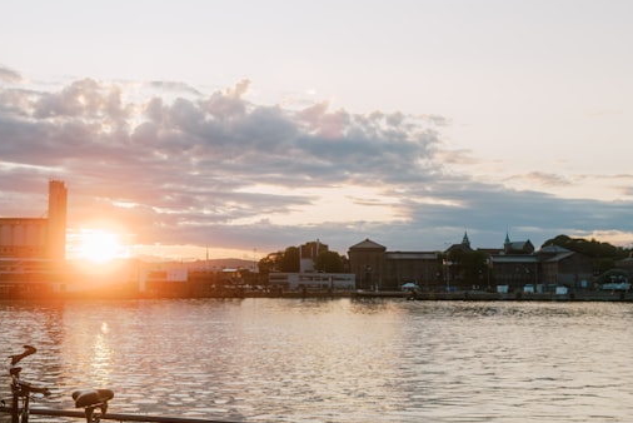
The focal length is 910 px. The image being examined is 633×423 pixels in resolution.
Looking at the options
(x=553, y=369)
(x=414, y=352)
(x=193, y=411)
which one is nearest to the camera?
(x=193, y=411)

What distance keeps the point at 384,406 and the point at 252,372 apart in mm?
17312

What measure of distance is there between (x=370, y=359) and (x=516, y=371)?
12.8 m

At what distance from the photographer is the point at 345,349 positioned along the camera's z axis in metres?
77.6

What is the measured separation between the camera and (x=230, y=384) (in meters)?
49.0

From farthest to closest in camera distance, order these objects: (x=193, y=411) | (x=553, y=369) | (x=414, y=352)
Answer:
1. (x=414, y=352)
2. (x=553, y=369)
3. (x=193, y=411)

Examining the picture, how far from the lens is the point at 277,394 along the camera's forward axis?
44179 mm

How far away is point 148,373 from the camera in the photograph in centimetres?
5697

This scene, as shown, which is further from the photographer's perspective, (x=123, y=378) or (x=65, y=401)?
(x=123, y=378)

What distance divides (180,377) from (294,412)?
17857 millimetres

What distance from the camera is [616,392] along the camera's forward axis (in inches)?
1824

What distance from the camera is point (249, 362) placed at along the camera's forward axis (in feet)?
210

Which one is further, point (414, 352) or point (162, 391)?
point (414, 352)

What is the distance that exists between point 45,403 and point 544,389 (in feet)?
81.7

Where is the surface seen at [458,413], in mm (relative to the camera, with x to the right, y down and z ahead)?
(5855, 8385, 37739)

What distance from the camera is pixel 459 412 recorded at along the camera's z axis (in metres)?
38.1

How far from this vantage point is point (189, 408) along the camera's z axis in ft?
128

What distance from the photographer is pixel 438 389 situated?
155 feet

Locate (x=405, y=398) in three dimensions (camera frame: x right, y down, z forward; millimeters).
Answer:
(4243, 8947, 43408)

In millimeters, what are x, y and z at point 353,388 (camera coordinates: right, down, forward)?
(1927, 9382, 47993)

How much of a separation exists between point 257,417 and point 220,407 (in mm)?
3963

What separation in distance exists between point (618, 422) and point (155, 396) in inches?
845

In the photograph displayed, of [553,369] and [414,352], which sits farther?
[414,352]
